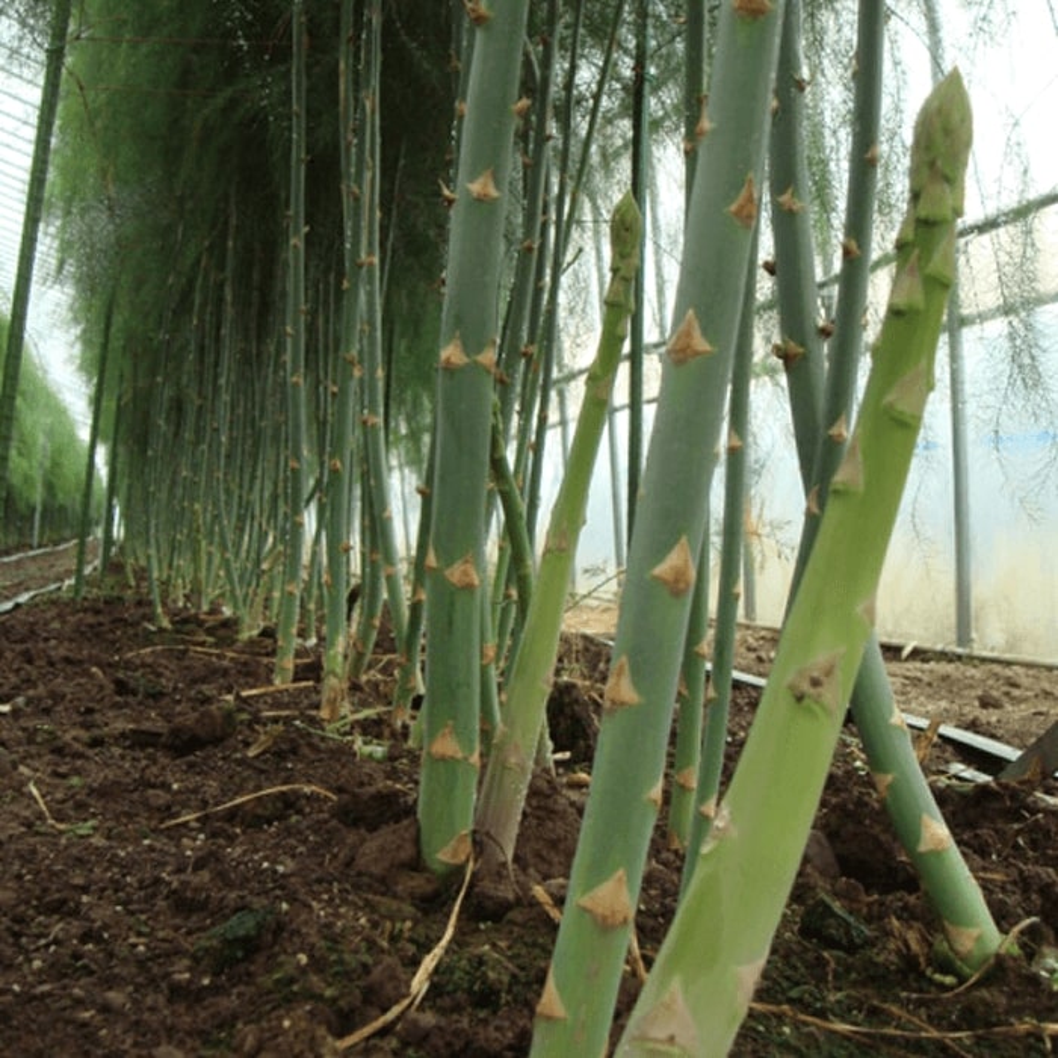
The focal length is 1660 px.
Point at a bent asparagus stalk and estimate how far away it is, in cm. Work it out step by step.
Pixel: (559, 561)
Edges: (487, 860), (632, 198)
Apparent size = √((632 - 487)² + (860 - 198)²) = 678 px
Physical size ≈ 23.2 cm
Distance from the camera = focal length × physical size / apparent size = 1660 × 23.2 / 678 = 56.8 cm
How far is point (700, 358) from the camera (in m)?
0.42
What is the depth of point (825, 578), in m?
0.39
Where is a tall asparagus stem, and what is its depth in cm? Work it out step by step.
Pixel: (661, 544)
Edges: (578, 1051), (759, 8)
Apparent size = √((759 - 578)² + (1051 - 8)²) = 1059 px
Physical size ≈ 26.6 cm
Distance from the camera = focal length × physical size / apparent size = 1660 × 26.6 / 1059 = 41.7 cm
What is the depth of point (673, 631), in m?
0.42
